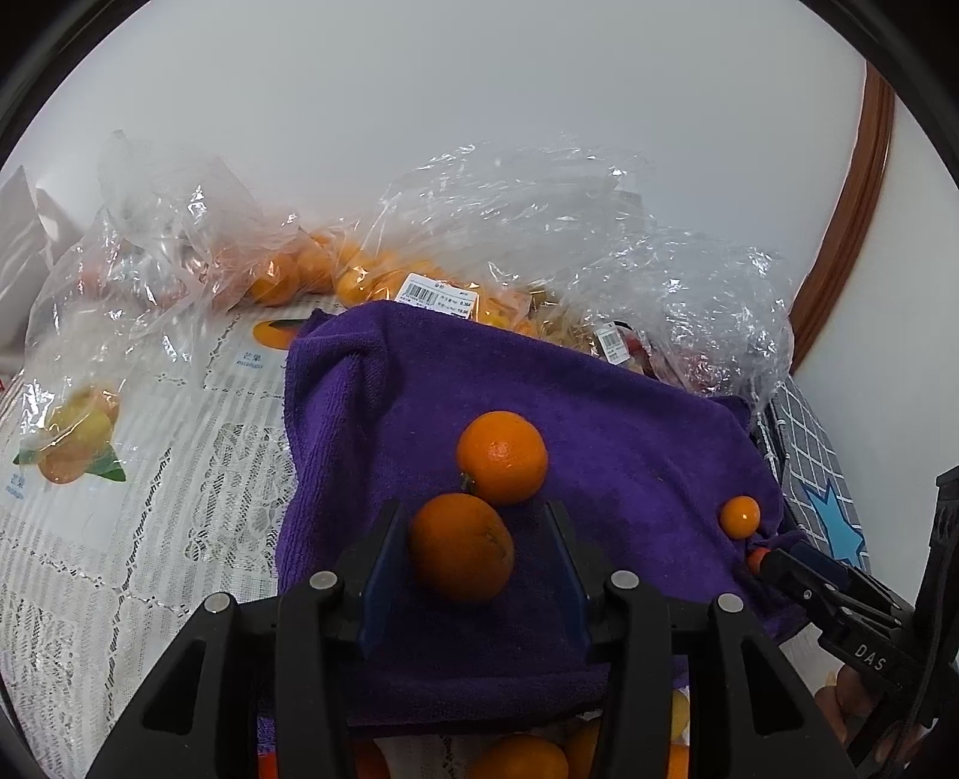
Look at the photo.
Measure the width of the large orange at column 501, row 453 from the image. 3.8 cm
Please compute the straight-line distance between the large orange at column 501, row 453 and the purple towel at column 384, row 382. 7.6 cm
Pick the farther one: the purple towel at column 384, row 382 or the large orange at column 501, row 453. the purple towel
